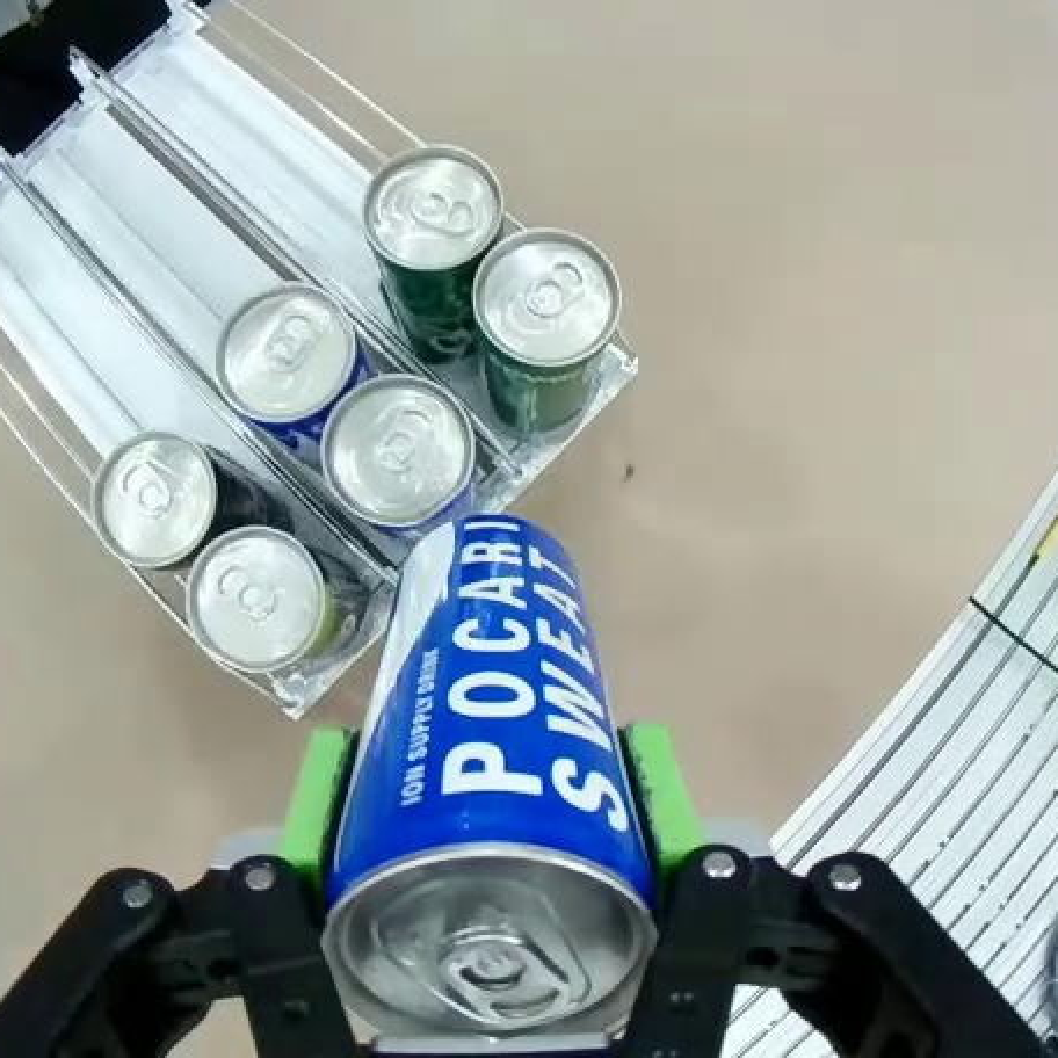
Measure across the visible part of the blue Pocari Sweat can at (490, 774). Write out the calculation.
True span ≈ 4.2 cm
Edge pixels: (353, 774), (627, 774)
Span in pixels = 627 − 353 = 274 px
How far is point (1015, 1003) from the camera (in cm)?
50.1
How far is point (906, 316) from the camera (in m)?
0.433
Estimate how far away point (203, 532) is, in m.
0.292
